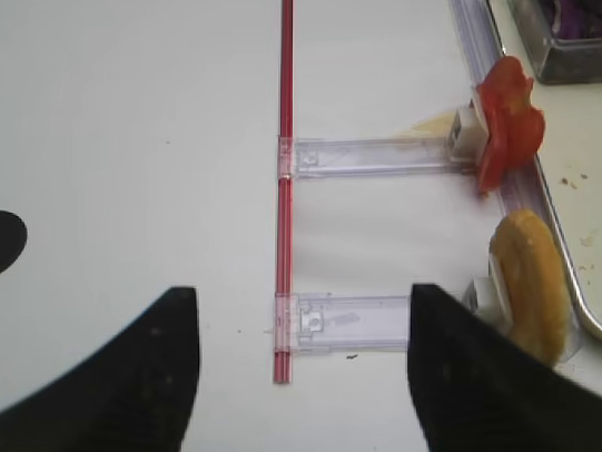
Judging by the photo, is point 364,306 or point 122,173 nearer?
point 364,306

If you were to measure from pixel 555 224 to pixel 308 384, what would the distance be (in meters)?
0.20

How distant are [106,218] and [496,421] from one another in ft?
1.25

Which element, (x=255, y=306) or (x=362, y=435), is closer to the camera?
(x=362, y=435)

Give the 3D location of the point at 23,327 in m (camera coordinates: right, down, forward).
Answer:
(-0.185, 0.068, 0.372)

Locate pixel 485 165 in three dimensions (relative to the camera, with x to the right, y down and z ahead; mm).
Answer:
(126, -42, 373)

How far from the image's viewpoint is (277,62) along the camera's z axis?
0.49 m

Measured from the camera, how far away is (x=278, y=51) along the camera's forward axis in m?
0.50

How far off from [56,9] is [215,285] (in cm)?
36.1

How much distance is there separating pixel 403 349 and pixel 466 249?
0.282 ft

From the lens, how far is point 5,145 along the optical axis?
45.5cm

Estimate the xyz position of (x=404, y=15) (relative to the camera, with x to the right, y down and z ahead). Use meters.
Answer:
(0.099, -0.201, 0.514)

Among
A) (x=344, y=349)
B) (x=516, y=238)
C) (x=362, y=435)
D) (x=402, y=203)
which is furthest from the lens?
(x=402, y=203)

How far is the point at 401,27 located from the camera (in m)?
0.51

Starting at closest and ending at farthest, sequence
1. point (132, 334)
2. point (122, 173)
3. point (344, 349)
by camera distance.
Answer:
point (132, 334) → point (344, 349) → point (122, 173)

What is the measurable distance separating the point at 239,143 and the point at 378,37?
172 mm

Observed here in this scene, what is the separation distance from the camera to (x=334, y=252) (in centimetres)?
38.8

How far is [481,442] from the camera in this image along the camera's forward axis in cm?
8.1

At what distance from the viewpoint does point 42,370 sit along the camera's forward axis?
1.169 ft

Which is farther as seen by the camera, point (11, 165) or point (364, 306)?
point (11, 165)

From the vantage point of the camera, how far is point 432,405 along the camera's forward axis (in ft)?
0.35

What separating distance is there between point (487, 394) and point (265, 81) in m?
0.43

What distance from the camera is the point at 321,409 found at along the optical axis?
0.33 metres
